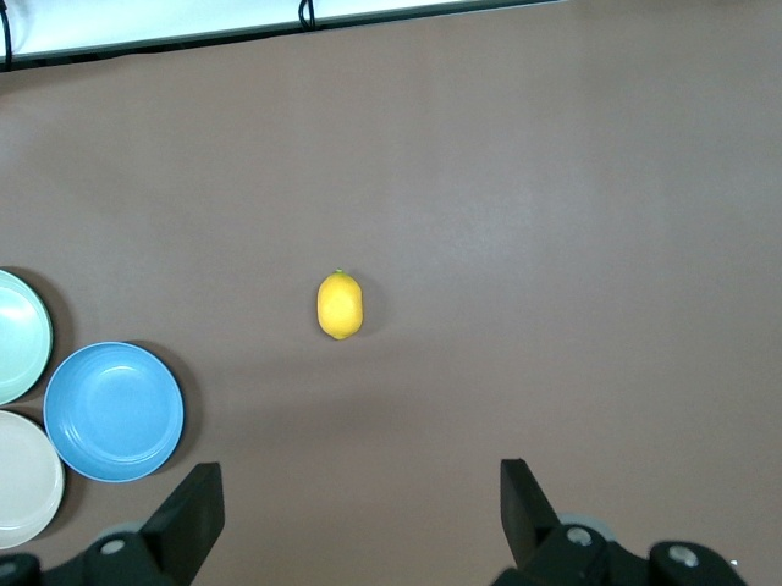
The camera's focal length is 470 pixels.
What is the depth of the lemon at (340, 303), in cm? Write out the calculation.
Physical span ≈ 9.0 cm
Opposite edges: (340, 270), (340, 338)
Span in pixels = 338 − 270 = 68 px
Depth = focal length × physical span ÷ span in pixels = 470 × 9.0 ÷ 68 = 62.2 cm
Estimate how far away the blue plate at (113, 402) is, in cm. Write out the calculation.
Physical span ≈ 20.0 cm
Opposite edges: (113, 342), (113, 481)
Span in pixels = 481 − 342 = 139 px
Depth = focal length × physical span ÷ span in pixels = 470 × 20.0 ÷ 139 = 67.6 cm
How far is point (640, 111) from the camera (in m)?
0.641
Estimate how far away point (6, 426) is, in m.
0.685
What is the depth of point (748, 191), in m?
0.639
